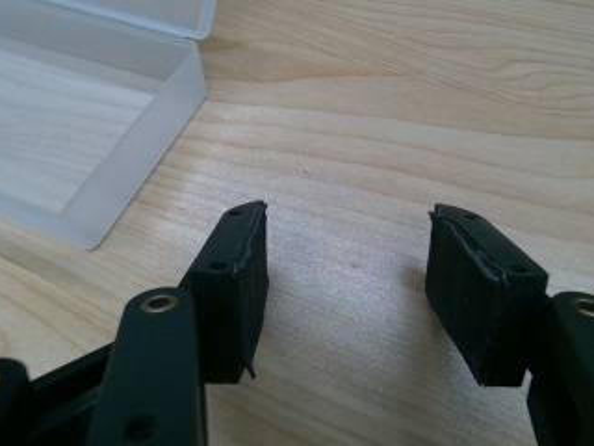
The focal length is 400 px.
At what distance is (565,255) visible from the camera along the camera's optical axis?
0.110 meters

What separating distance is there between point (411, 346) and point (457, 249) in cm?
3.4

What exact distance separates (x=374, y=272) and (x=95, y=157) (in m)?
0.095

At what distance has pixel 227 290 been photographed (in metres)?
0.069

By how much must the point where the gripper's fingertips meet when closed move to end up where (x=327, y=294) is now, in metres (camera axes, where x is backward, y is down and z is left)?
(0.004, 0.013, 0.006)

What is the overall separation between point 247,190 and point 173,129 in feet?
0.110

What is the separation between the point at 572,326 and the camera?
0.058 metres

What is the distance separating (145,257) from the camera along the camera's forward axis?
0.376ft

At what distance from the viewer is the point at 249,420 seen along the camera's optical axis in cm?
9.3

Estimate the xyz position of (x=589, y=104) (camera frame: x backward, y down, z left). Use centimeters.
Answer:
(-13.9, -4.2, -10.5)

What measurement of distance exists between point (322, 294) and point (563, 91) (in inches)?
4.67

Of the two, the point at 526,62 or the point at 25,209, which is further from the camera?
the point at 526,62

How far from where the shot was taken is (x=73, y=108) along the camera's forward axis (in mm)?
144

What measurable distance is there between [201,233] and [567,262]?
104mm

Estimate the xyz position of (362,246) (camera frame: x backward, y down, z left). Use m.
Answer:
(-0.114, 0.007, -0.019)

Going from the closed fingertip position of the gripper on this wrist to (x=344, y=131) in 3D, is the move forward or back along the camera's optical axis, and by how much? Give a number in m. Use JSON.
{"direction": "forward", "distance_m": 0.024}

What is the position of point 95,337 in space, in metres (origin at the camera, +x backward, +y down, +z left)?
(-0.104, 0.029, 0.051)

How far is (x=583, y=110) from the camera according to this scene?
138mm

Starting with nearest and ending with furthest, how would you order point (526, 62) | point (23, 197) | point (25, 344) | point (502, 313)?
point (502, 313)
point (25, 344)
point (23, 197)
point (526, 62)

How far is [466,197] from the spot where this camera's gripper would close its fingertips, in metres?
0.042

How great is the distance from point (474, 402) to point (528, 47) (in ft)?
0.453

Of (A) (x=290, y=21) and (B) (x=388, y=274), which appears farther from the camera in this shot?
(A) (x=290, y=21)

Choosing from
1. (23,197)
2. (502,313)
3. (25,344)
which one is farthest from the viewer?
(23,197)

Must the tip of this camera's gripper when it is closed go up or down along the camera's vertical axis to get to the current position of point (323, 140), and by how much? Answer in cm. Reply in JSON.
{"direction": "up", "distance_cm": 3.4}

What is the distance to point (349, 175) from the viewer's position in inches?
4.99

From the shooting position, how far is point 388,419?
0.092 m

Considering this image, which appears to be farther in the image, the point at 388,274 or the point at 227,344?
the point at 388,274
